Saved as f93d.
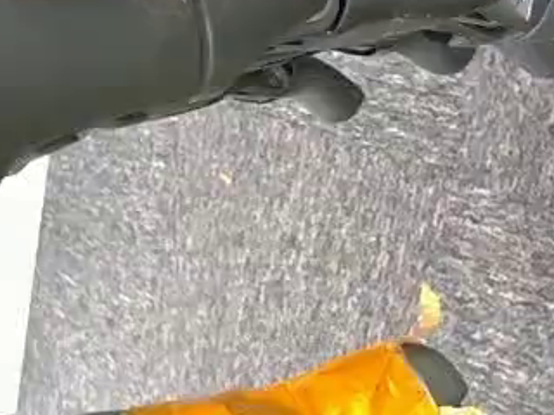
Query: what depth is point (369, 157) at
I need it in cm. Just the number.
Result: 81.9
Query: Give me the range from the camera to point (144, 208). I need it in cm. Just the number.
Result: 115.4
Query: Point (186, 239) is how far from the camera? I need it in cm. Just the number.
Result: 107.8
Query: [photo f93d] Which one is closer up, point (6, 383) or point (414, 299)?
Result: point (414, 299)
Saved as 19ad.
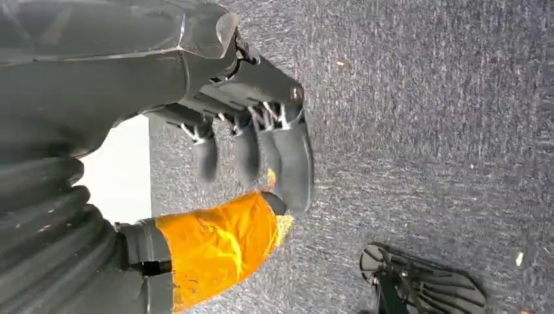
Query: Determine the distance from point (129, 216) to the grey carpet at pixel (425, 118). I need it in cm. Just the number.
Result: 124.4
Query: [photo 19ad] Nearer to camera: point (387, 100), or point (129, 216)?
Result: point (387, 100)
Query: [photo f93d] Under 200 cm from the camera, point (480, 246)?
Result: Yes
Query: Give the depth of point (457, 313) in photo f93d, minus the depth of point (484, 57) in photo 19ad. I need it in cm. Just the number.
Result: 25.7
